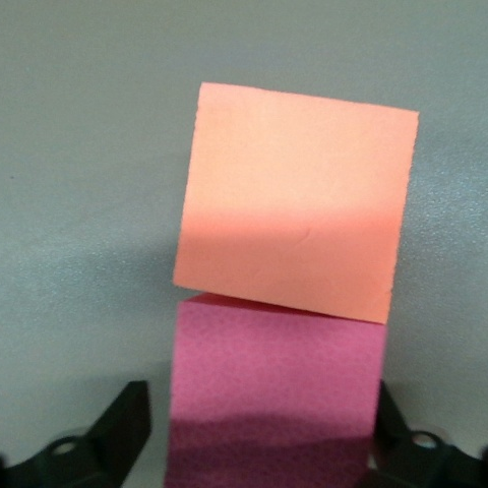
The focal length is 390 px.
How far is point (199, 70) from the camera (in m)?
0.173
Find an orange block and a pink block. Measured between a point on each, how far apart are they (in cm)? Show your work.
Orange block: pixel (299, 177), depth ≈ 10.6 cm
Pink block: pixel (277, 383), depth ≈ 11.0 cm
Offset in the image plane ≈ 5.7 cm
Depth offset = 11.0 - 10.6 = 0.4 cm
Total distance = √(offset in the image plane² + depth offset²) = √(5.7² + 0.4²) = 5.7 cm
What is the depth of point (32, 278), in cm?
18.7
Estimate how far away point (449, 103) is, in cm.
15.7
